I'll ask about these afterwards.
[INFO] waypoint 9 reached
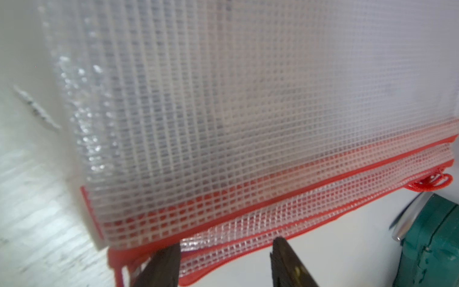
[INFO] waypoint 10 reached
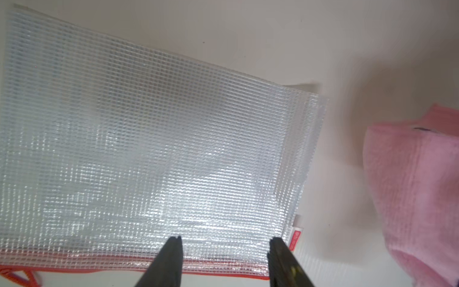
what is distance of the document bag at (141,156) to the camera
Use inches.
Roughly 6.5 in
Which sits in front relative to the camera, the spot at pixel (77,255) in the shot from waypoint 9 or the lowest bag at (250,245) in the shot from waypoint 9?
The spot at pixel (77,255) in the shot from waypoint 9
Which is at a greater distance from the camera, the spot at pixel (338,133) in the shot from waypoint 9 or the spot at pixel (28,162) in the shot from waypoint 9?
The spot at pixel (338,133) in the shot from waypoint 9
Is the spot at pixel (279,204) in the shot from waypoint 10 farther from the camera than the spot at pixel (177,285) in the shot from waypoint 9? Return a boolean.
True
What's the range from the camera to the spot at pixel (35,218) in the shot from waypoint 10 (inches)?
Roughly 6.2 in
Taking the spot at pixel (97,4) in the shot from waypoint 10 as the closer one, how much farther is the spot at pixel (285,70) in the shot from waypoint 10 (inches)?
Roughly 1.5 in
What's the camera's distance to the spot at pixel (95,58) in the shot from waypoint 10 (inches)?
Roughly 5.6 in
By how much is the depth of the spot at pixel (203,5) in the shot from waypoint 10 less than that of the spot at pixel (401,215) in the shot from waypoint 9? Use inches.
3.9 in
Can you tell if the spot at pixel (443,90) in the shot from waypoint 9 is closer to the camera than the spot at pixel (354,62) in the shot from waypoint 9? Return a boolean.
False
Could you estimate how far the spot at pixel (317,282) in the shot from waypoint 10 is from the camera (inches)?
Roughly 9.2 in
